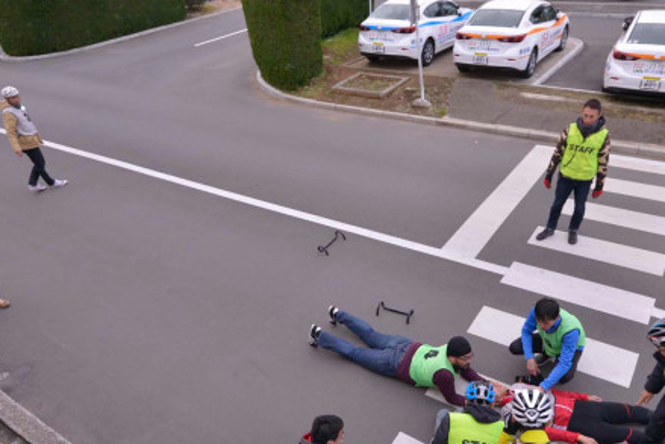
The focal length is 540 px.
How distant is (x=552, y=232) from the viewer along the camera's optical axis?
7.56 meters

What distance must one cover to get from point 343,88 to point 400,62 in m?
3.01

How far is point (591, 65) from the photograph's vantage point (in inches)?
562

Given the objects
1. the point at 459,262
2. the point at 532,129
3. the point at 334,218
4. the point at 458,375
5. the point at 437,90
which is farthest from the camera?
the point at 437,90

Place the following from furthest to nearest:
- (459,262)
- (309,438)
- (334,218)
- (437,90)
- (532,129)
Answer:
(437,90) > (532,129) > (334,218) > (459,262) > (309,438)

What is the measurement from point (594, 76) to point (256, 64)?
30.9 ft

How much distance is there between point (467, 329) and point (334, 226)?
10.0 ft

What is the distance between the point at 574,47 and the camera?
15686 millimetres

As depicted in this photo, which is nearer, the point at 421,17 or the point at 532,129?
the point at 532,129

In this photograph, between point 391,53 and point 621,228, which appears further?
point 391,53

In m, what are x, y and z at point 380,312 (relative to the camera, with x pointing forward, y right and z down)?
(6.46, 0.61, 1.12)

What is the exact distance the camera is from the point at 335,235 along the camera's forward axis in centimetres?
811

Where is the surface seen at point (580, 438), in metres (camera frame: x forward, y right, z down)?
(4.48, 2.24, 1.95)

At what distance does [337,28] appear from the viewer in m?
19.9

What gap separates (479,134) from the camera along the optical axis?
1133 cm

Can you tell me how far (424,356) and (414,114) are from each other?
8145mm

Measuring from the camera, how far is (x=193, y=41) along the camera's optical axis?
68.9ft

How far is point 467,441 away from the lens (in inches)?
143

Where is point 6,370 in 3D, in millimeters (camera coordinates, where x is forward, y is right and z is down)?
(6290, -3672, 1710)

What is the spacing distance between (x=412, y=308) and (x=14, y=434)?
439cm

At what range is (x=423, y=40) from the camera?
14.9 meters

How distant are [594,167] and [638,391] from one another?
3061mm

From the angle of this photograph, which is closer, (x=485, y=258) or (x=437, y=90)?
(x=485, y=258)
